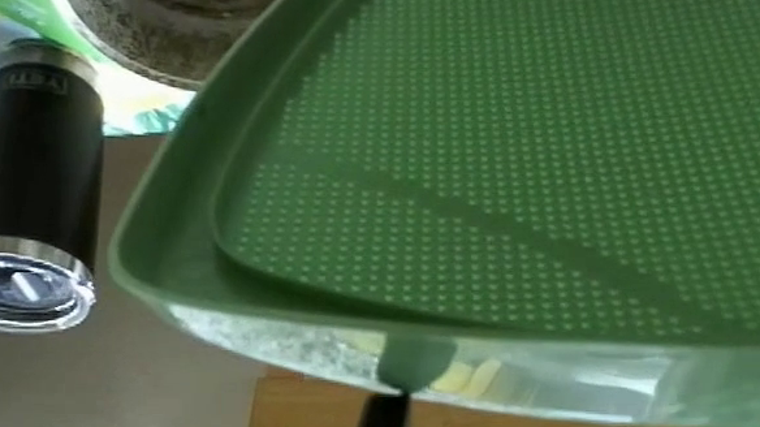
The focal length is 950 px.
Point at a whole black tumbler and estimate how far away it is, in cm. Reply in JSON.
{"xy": [25, 175], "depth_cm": 59.4}
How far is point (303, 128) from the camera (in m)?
0.219
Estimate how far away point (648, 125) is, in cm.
21.1
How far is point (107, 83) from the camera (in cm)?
66.5
